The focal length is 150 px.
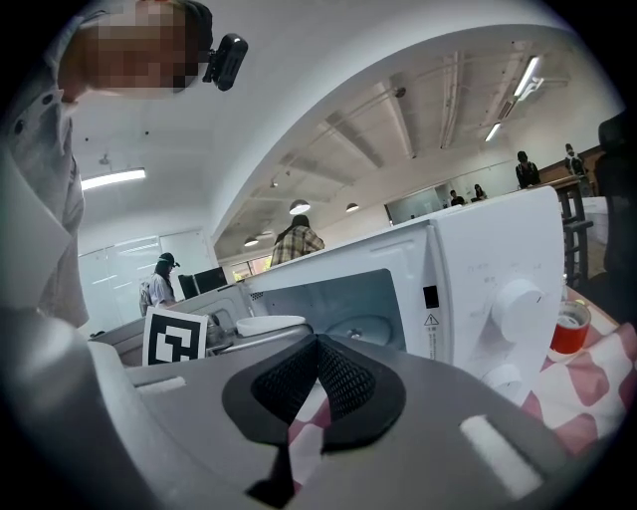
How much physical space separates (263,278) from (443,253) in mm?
279

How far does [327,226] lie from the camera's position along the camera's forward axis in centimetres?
681.2

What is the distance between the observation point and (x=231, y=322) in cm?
30.1

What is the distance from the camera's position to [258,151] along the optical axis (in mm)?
1603

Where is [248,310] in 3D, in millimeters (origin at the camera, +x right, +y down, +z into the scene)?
(-171, 126, 336)

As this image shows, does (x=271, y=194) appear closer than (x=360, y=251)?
No

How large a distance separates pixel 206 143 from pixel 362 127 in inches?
153.73

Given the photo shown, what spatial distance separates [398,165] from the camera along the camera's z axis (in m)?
5.126

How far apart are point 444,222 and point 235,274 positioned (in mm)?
6272

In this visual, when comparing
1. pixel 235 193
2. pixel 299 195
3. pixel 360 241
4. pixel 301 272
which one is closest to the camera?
pixel 360 241

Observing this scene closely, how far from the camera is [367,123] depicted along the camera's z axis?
3.160m

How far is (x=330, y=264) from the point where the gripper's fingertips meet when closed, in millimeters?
96

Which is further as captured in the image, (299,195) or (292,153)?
(299,195)

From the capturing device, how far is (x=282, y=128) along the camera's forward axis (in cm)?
129.7

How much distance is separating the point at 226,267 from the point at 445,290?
6.273m

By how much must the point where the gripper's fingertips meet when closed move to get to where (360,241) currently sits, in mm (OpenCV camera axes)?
(52, -71, 53)

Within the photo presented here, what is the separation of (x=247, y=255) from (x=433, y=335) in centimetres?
643.0

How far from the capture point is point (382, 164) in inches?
216.54

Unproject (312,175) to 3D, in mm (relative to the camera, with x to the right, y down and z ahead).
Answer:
(-231, -2807, 4753)

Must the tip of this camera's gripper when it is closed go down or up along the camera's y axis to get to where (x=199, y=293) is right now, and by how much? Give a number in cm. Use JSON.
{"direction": "down", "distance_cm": 38.0}

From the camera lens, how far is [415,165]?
4.770 meters

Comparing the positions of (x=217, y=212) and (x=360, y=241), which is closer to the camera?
(x=360, y=241)

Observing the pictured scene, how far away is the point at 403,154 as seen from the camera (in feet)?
16.322

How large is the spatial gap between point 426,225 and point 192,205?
452.0cm

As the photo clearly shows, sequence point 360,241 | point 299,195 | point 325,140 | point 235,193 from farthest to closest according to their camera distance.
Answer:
point 299,195 → point 325,140 → point 235,193 → point 360,241

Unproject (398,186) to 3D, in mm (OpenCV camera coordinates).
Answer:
(3218, -2890, 5347)

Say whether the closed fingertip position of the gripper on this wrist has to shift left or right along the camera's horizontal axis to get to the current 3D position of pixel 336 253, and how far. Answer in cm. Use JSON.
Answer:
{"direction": "right", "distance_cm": 2.9}
